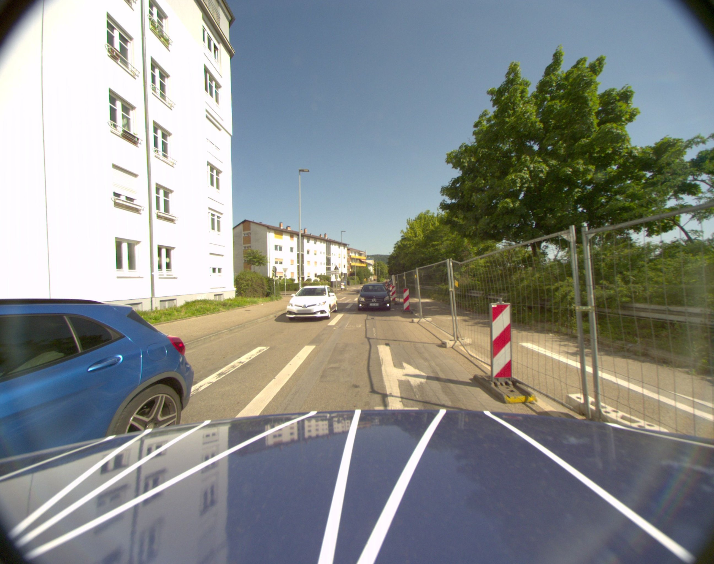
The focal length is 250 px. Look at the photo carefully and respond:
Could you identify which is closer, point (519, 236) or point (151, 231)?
point (519, 236)

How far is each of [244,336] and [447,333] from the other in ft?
21.6

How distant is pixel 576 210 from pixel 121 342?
13970 millimetres

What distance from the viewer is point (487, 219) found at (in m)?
10.8

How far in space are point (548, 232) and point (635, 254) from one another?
15.1 feet

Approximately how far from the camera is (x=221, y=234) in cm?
1687

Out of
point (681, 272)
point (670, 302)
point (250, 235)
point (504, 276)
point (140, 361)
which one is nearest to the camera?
point (140, 361)

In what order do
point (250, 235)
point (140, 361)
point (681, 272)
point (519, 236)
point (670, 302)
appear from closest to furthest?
point (140, 361) → point (681, 272) → point (670, 302) → point (519, 236) → point (250, 235)

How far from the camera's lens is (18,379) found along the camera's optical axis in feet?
5.46

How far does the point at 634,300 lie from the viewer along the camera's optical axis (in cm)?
605

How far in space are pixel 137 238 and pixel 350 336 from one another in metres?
10.1

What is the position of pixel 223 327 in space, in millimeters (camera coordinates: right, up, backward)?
(-4945, -1573, -9218)

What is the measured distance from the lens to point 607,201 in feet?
33.1

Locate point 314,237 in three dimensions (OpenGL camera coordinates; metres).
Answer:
(-11.32, 12.10, -64.37)

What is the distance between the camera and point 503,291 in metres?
10.4

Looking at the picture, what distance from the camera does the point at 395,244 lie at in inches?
2308

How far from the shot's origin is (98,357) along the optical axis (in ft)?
6.35

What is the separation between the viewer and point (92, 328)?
204cm

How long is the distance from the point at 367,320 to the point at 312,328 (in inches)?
99.8

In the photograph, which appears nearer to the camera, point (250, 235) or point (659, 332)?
point (659, 332)

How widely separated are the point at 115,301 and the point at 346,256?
229 feet

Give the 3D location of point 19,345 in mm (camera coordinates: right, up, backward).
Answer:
(-2138, -381, -1579)

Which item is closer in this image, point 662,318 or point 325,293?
point 662,318
